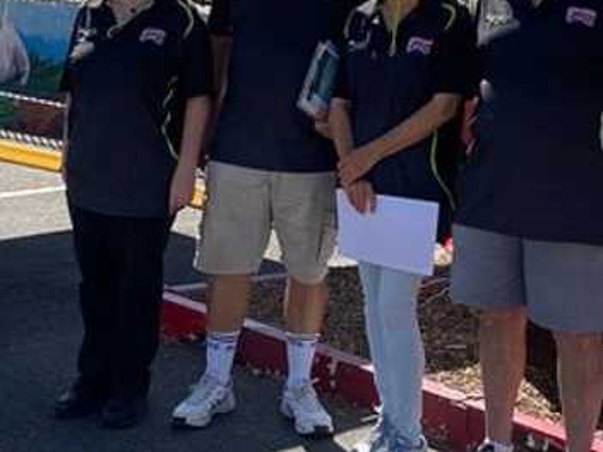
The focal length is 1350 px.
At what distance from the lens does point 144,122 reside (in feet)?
14.8

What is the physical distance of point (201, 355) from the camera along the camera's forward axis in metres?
5.69

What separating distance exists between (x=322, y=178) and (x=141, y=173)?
612mm

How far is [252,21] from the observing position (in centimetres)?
439

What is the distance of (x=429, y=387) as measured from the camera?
484cm

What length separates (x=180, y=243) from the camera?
7758 mm

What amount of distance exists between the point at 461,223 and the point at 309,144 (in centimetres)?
69

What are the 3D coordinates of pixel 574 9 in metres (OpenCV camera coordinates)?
(0.76, -0.60, 3.67)

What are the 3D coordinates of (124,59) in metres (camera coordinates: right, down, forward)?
(-0.58, -0.55, 4.49)

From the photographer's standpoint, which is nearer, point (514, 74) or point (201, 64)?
point (514, 74)

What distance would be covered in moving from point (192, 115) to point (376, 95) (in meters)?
0.73

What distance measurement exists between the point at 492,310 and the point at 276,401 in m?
1.32

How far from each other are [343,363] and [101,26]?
1557 millimetres

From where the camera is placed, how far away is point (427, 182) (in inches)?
160

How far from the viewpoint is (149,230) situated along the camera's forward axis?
184 inches

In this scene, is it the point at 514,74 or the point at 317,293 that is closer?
the point at 514,74

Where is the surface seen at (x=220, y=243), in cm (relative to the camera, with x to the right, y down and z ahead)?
(-27, 6, 461)

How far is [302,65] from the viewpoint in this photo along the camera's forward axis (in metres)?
4.33

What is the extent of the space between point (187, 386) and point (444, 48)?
1.97 m

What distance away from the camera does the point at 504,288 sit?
12.9ft

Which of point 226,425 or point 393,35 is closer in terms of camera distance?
point 393,35
